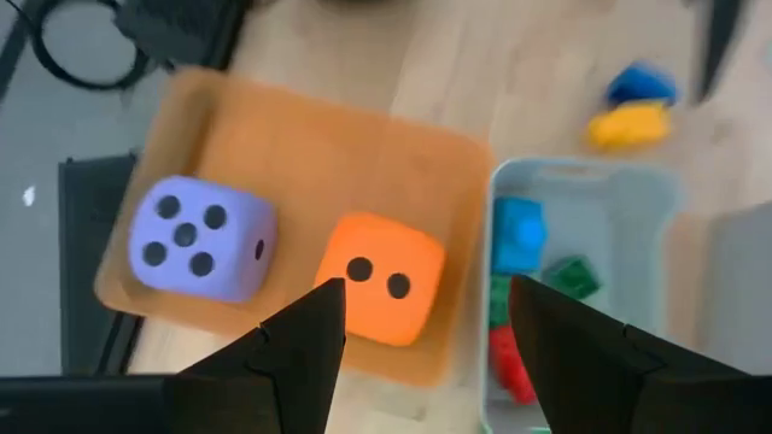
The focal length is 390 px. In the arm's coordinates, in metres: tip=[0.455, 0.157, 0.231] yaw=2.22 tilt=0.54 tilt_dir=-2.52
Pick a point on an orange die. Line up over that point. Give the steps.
Orange die: at (376, 280)
Going straight down, the gripper lands at: (402, 294)
Gap right in the image ≈ -0.017 m
Gap up in the image ≈ 0.009 m
Image right, in the arm's axes = (cos(yaw), sin(yaw)) = (cos(2.22), sin(2.22)) = (-0.605, 0.797)
Image up, in the arm's axes = (-sin(yaw), cos(yaw)) = (-0.797, -0.605)
Move = gap right × image right + gap up × image up = -0.017 × (-0.605, 0.797) + 0.009 × (-0.797, -0.605) = (0.003, -0.019) m
Target = tip + move = (0.455, 0.157) + (0.003, -0.019) = (0.458, 0.138) m
Distance to move = √(0.003² + (-0.019)²) = 0.019 m
Already lined up (within 0.02 m)? 0.019 < 0.02, so yes
